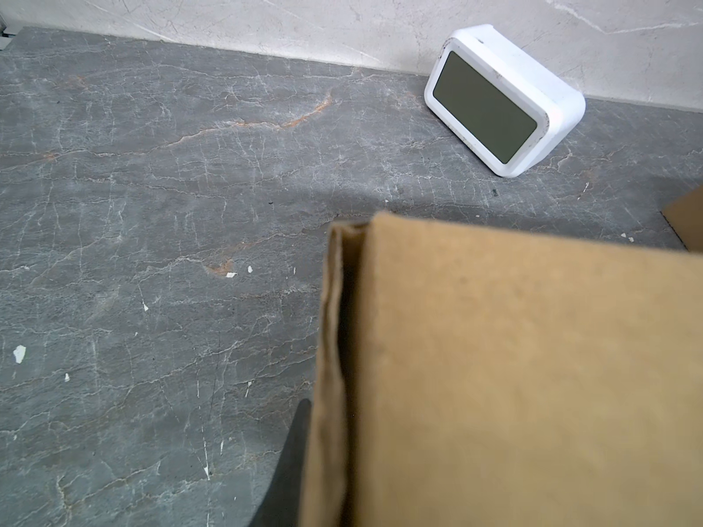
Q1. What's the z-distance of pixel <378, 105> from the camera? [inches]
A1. Around 13.0 in.

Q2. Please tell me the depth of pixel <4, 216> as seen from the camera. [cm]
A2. Around 19.7 cm.

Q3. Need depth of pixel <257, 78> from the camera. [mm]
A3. It's roughly 314 mm from the lens.

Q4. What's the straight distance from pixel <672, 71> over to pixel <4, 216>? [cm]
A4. About 77.6 cm.

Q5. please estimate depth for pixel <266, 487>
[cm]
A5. Looks like 16.6 cm.

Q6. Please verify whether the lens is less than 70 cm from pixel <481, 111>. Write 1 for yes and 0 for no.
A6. 1

